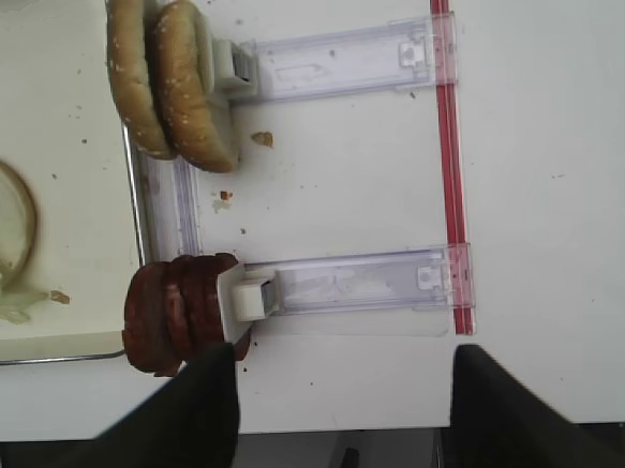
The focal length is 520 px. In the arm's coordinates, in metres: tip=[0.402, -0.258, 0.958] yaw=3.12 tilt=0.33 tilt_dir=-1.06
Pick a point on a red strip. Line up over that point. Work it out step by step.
Red strip: at (446, 99)
Where the gripper would land: (399, 264)
Error right in the picture ≈ 0.025 m
Error up in the picture ≈ 0.097 m
Picture right, in the arm's axes = (cos(yaw), sin(yaw)) = (cos(3.12), sin(3.12)) = (-1.000, 0.022)
Picture up, in the arm's axes = (-sin(yaw), cos(yaw)) = (-0.022, -1.000)
Move = error right × picture right + error up × picture up = 0.025 × (-1.000, 0.022) + 0.097 × (-0.022, -1.000) = (-0.027, -0.096) m
New position = tip + move = (0.402, -0.258) + (-0.027, -0.096) = (0.375, -0.354) m
Distance to move = √((-0.027)² + (-0.096)²) = 0.100 m
Lined up to begin with (within 0.02 m)? 0.100 ≥ 0.02, so no
